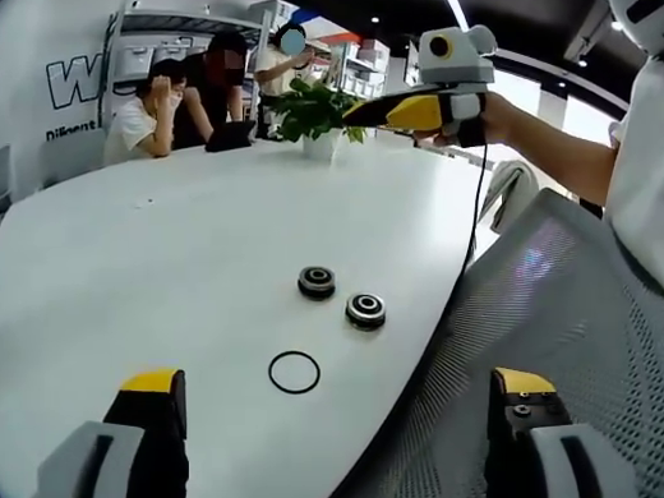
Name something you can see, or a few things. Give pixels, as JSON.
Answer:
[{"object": "ring", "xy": [295, 373]}]

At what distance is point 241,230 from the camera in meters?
0.419

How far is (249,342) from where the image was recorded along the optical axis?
232mm

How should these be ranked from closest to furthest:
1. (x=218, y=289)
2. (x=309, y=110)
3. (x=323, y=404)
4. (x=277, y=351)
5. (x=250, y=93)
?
(x=323, y=404), (x=277, y=351), (x=218, y=289), (x=309, y=110), (x=250, y=93)

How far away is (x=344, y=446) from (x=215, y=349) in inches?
5.47

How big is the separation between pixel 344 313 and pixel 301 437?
0.477ft

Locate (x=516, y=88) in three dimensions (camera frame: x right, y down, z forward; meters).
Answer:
(3.676, -3.280, 3.776)

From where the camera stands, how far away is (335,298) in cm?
30.4

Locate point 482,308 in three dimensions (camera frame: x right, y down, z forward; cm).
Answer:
(17.0, 6.8, 26.7)

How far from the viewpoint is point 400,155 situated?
135.8 centimetres

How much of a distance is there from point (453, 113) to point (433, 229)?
34.9 cm

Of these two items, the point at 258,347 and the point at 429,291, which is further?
the point at 429,291

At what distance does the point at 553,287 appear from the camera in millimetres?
180

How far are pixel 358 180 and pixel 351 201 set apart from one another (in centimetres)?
19.4

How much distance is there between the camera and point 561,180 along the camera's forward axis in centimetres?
24.9

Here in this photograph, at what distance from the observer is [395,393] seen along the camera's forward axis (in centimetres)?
19.9

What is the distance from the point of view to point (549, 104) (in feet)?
11.411

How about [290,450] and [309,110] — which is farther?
[309,110]
